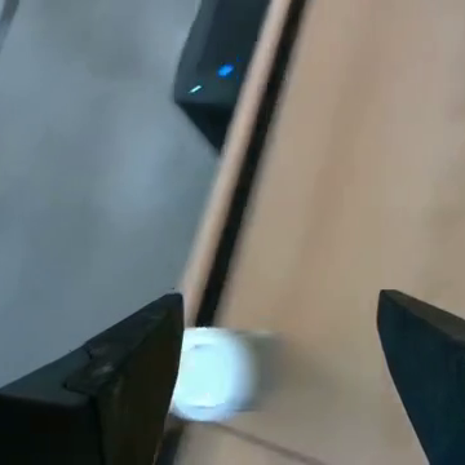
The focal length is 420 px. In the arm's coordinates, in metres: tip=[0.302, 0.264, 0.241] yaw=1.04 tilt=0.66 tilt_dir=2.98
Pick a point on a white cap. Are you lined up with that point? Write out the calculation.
White cap: pixel (209, 372)
Spot straight below the gripper: (333, 333)
Gap right in the image ≈ -0.057 m
Gap up in the image ≈ -0.022 m
Image right, in the arm's axes = (cos(yaw), sin(yaw)) = (cos(1.04), sin(1.04)) = (0.506, 0.862)
Image up, in the arm's axes = (-sin(yaw), cos(yaw)) = (-0.862, 0.506)
Move = gap right · image right + gap up · image up = -0.057 · (0.506, 0.862) + (-0.022) · (-0.862, 0.506) = (-0.010, -0.060) m
New position = tip + move = (0.302, 0.264) + (-0.010, -0.060) = (0.292, 0.204) m
Distance to move = √((-0.010)² + (-0.060)²) = 0.061 m
Lined up (within 0.02 m)? 0.061 ≥ 0.02, so no
